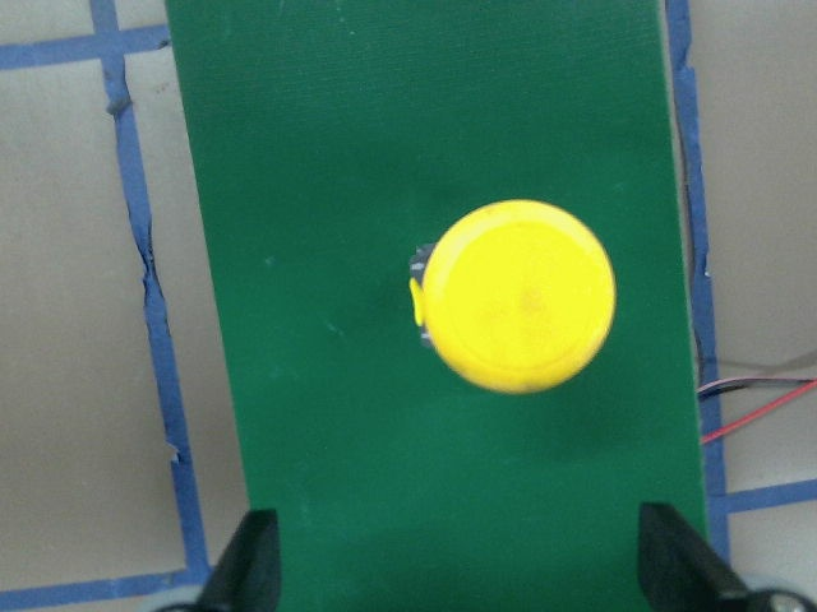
Give me the width of the yellow cap, please. (in cm) About 4.4 cm
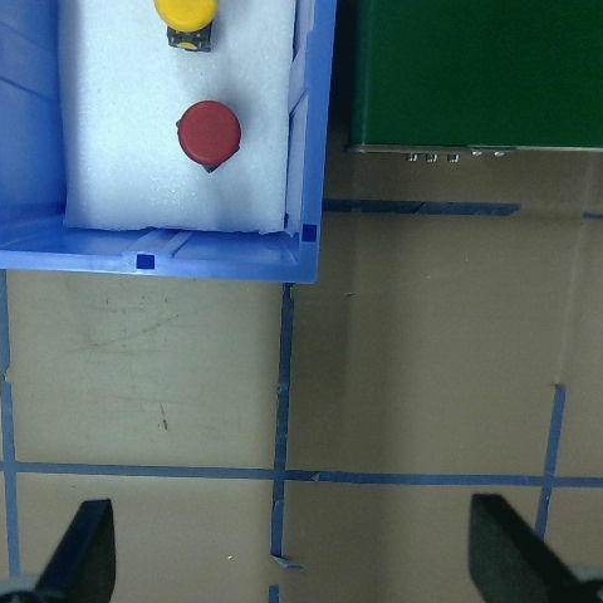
Give me the width of the red button, please. (in cm) About 3.8 cm
